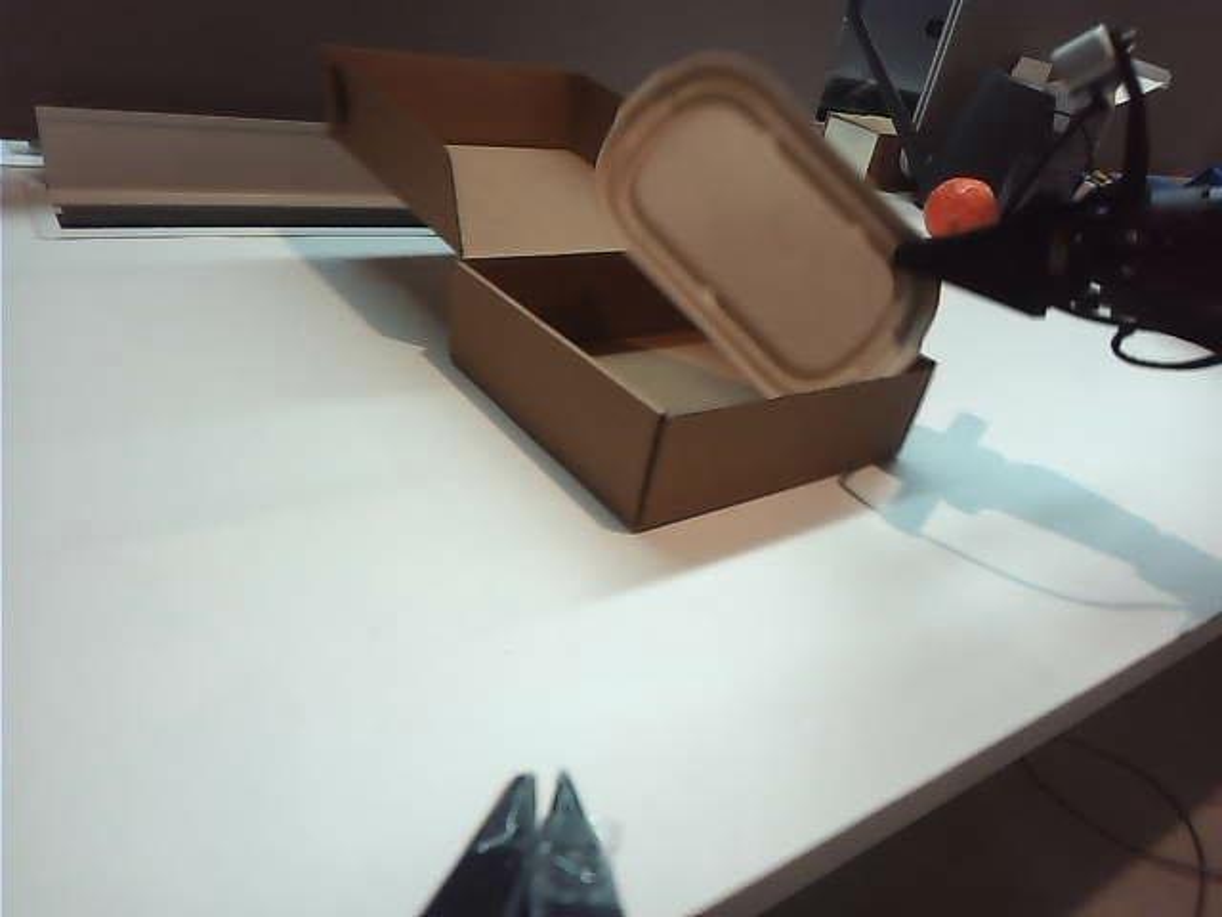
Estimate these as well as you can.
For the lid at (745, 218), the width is 117 mm.
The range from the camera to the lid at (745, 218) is 473 mm.
